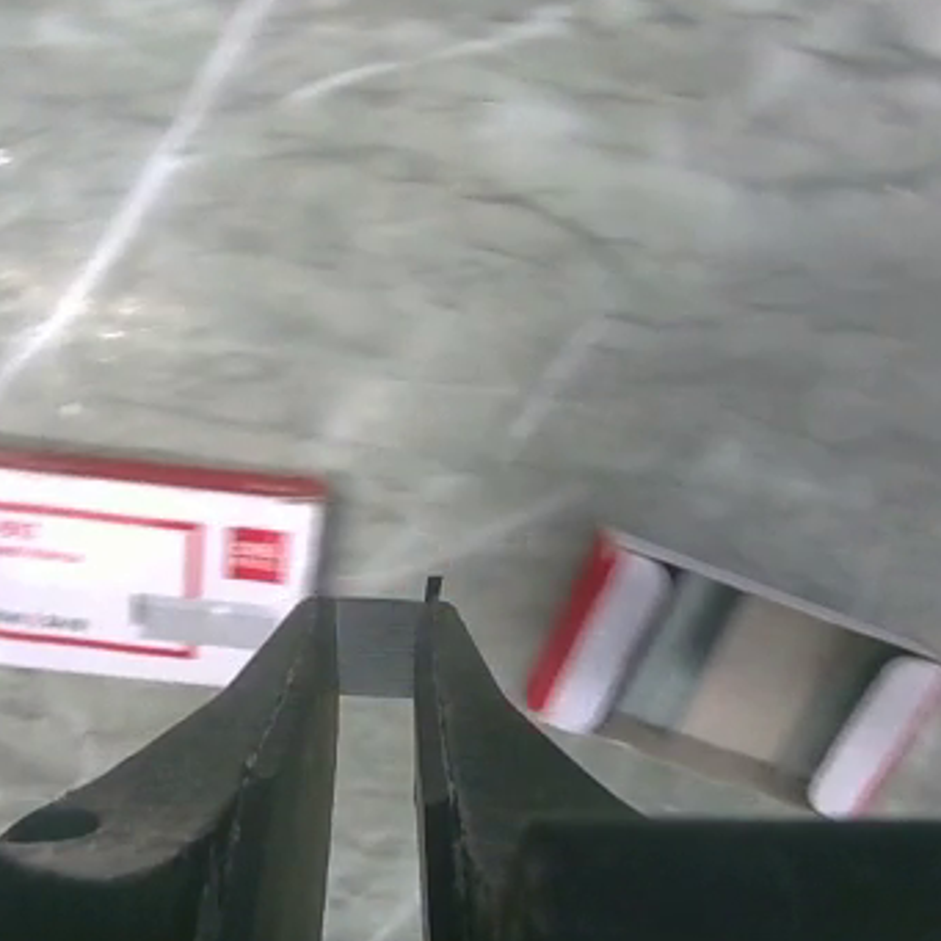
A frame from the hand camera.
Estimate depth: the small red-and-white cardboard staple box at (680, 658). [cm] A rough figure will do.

21

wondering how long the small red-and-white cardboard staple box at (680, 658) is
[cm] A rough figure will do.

7

